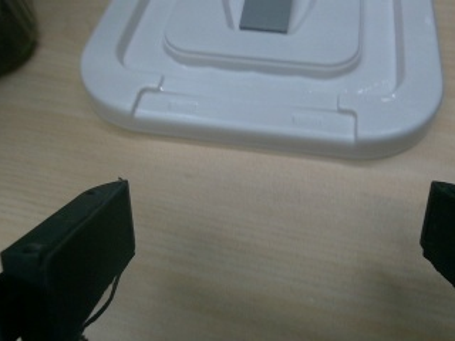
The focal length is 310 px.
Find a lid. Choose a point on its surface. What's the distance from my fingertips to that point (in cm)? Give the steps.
Where the fingertips would meet: pixel (274, 188), depth ≈ 11.2 cm
Lid: pixel (262, 107), depth ≈ 13.2 cm
Ahead = object depth - fingertip depth = 13.2 - 11.2 = 2.0 cm
Right of the fingertips ≈ -0.3 cm
Down from the fingertips ≈ -3.3 cm
Distance = sqrt(ahead^2 + right^2 + down^2) = sqrt(2.0^2 + (-0.3)^2 + (-3.3)^2) = 3.9 cm
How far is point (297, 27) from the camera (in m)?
0.154
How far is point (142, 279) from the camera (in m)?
0.110
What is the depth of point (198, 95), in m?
0.135
